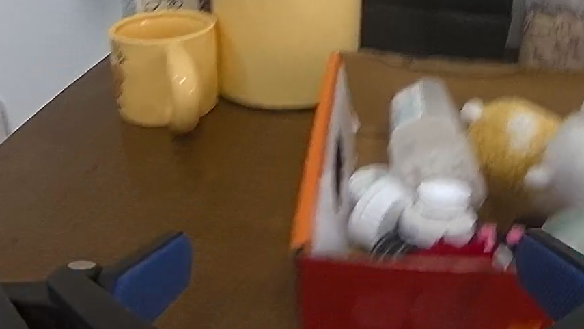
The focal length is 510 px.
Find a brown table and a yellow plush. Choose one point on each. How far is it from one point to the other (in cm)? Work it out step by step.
Brown table: pixel (72, 185), depth ~ 32.4 cm
Yellow plush: pixel (516, 137), depth ~ 29.7 cm
Offset across the image ~ 30.2 cm
Depth offset = 32.4 - 29.7 = 2.7 cm
Distance = sqrt(offset across the image**2 + depth offset**2) = sqrt(30.2**2 + 2.7**2) = 30.3 cm
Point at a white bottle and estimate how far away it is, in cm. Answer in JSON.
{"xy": [427, 130], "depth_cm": 30.0}
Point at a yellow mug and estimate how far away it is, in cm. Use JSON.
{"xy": [164, 76], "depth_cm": 38.3}
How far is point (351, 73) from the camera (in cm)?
38.7
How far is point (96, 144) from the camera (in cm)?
37.7
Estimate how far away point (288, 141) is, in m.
0.401
